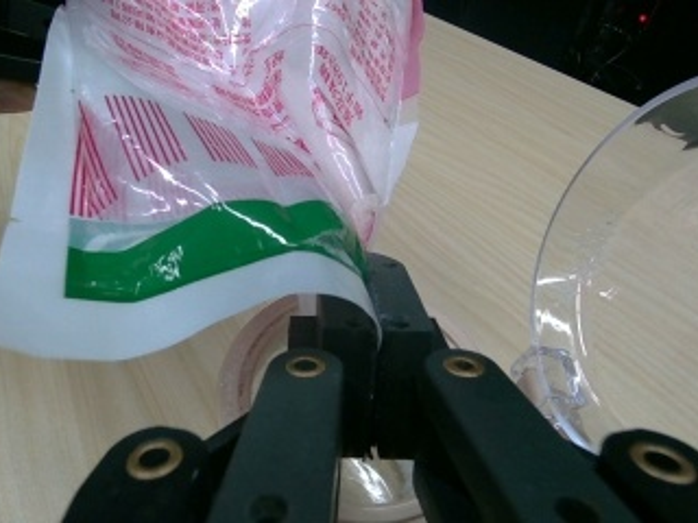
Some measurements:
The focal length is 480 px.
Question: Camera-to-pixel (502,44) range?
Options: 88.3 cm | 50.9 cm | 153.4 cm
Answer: 153.4 cm

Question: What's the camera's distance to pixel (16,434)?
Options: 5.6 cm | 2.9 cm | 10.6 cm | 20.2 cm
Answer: 20.2 cm

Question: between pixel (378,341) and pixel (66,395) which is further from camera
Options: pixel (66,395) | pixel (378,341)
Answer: pixel (66,395)

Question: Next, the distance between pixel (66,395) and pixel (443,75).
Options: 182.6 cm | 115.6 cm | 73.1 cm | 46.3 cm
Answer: 46.3 cm

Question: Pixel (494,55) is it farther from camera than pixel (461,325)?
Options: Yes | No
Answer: Yes

